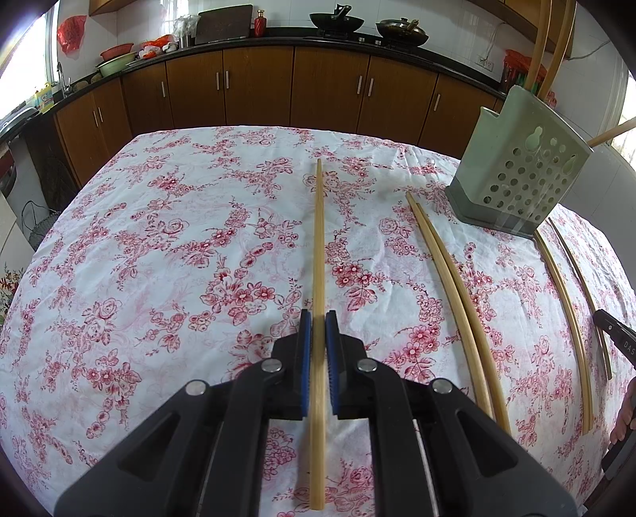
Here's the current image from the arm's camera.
<question>What depth does the camera see point [443, 307] at?
Options: 69mm | 99mm | 143mm</question>
<answer>143mm</answer>
<question>Find the distance between point [225, 165] and point [132, 210].
Options: 102mm | 21mm | 47mm</question>
<answer>102mm</answer>
<question>Work out which of point [253, 294] and point [132, 210] is closer to the camera.
Options: point [253, 294] | point [132, 210]</question>
<answer>point [253, 294]</answer>
<question>Which is the more distant of point [225, 165] and point [189, 234]?
Options: point [189, 234] | point [225, 165]</question>
<answer>point [225, 165]</answer>
<question>Estimate the camera's range to point [406, 67].
Options: 890mm | 331mm | 543mm</question>
<answer>890mm</answer>
<question>Depth of point [237, 250] from the viewer?
Options: 155mm | 286mm</question>
<answer>155mm</answer>
<question>Can you measure point [443, 307] to point [406, 67]?
Options: 1309mm | 635mm | 2699mm | 308mm</question>
<answer>1309mm</answer>
<question>Estimate the true distance between point [237, 250] and point [253, 294].
Options: 35mm | 76mm | 16mm | 165mm</question>
<answer>35mm</answer>
